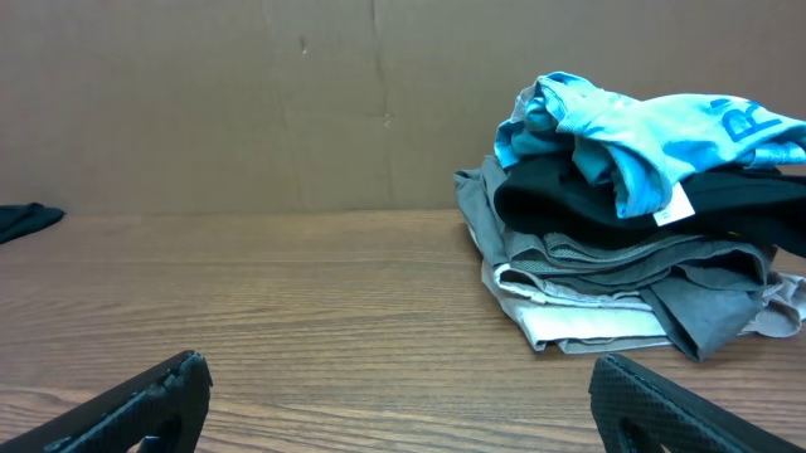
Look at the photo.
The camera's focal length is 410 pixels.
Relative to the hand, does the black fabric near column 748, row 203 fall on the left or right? right
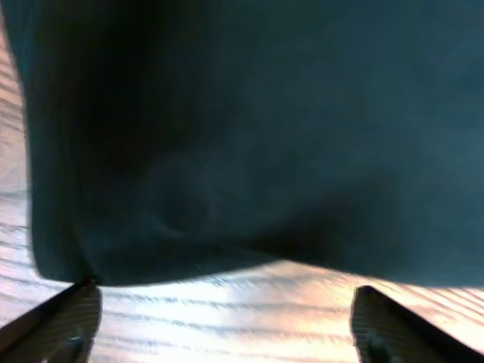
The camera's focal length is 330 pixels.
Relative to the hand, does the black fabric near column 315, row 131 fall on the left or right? right
